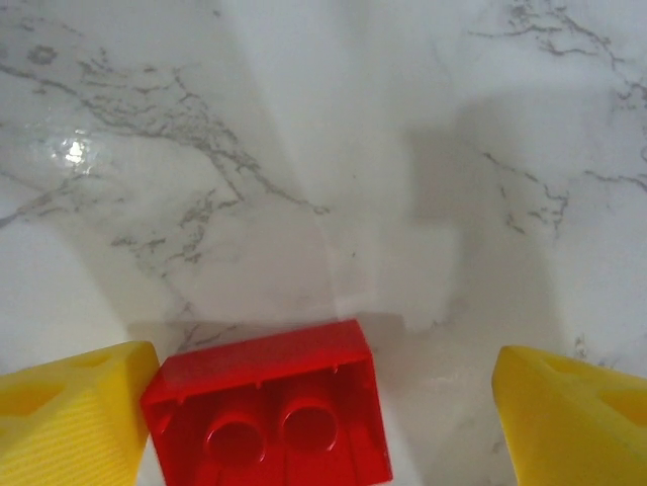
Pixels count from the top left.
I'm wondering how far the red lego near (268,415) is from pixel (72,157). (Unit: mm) 74 millimetres or so.
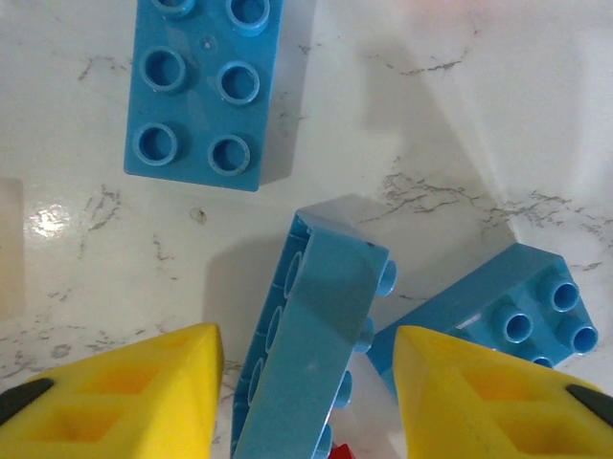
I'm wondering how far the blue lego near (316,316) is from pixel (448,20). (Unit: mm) 94 millimetres or so.
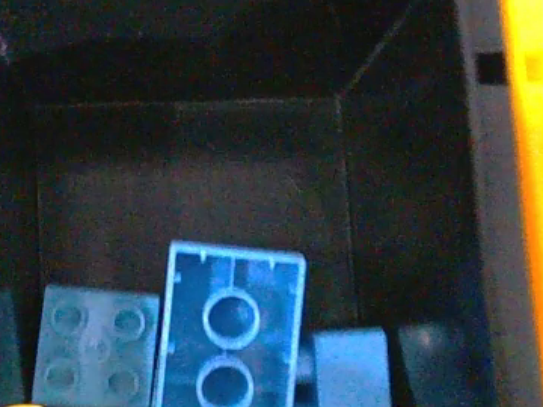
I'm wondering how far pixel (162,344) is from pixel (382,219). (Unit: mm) 71 millimetres or so.
